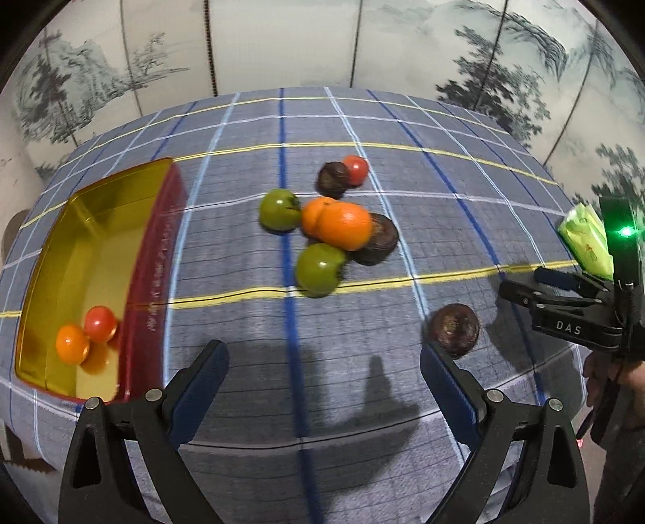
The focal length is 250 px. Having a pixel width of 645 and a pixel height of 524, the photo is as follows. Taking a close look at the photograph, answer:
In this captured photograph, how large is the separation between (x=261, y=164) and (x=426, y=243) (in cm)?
20.8

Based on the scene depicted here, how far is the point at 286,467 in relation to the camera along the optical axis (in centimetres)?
11.9

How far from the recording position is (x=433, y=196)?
26.1cm

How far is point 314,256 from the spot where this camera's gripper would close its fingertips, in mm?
57

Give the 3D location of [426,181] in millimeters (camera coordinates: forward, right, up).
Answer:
(275, 128, 113)

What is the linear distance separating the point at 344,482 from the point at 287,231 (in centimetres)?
20.2

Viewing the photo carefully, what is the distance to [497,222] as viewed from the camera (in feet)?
0.82

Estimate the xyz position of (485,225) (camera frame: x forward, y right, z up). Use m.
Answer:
(0.244, 0.191, 0.056)

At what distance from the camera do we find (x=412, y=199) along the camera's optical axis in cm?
25.4

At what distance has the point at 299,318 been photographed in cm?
17.5

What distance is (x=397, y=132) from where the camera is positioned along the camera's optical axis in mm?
349

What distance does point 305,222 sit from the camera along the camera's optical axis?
20.3 cm

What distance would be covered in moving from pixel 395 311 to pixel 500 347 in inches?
4.14

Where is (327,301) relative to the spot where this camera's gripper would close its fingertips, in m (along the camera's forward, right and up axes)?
(0.053, 0.004, 0.014)

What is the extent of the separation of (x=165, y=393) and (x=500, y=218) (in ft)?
1.18

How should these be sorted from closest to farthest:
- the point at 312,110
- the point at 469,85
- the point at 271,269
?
1. the point at 271,269
2. the point at 312,110
3. the point at 469,85

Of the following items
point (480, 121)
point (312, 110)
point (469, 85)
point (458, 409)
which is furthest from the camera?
point (469, 85)

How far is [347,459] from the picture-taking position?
0.406 feet

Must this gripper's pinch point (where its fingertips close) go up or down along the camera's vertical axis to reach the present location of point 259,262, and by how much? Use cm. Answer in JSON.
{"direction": "up", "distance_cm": 4.3}

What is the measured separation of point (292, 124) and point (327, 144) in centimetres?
8.4

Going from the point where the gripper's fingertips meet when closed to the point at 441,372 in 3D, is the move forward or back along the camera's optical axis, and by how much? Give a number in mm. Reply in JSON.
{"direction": "back", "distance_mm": 44}

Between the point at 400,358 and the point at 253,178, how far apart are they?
0.23m

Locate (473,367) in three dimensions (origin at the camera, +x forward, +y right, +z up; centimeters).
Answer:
(15.8, 11.7, -7.5)

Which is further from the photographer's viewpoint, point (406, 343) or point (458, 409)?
point (406, 343)

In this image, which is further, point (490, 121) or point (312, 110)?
point (490, 121)

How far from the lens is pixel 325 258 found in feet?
0.54

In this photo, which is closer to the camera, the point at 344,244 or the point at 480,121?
the point at 344,244
